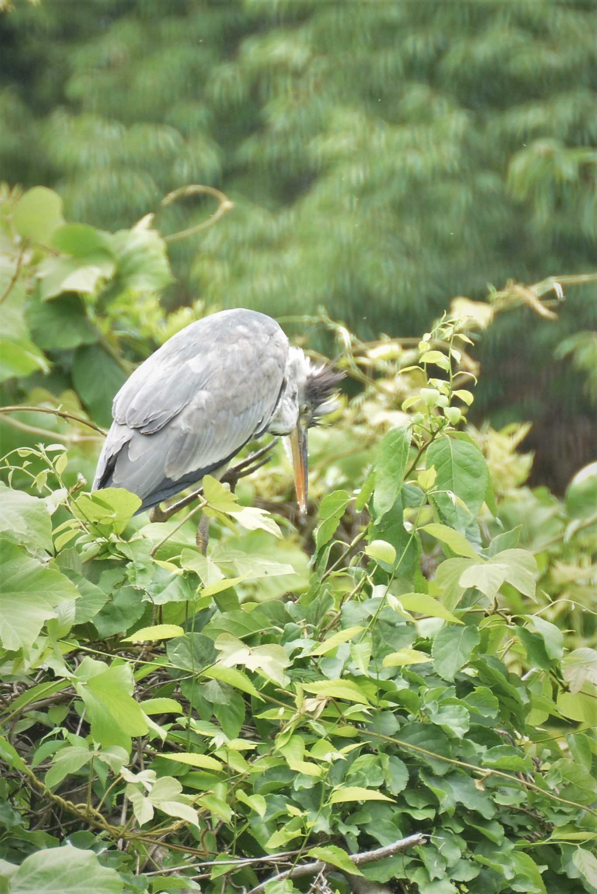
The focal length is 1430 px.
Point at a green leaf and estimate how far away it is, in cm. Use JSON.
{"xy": [390, 469], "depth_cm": 186.5}
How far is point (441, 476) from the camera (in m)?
1.871
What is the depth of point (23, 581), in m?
1.749
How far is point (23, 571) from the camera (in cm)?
174.9
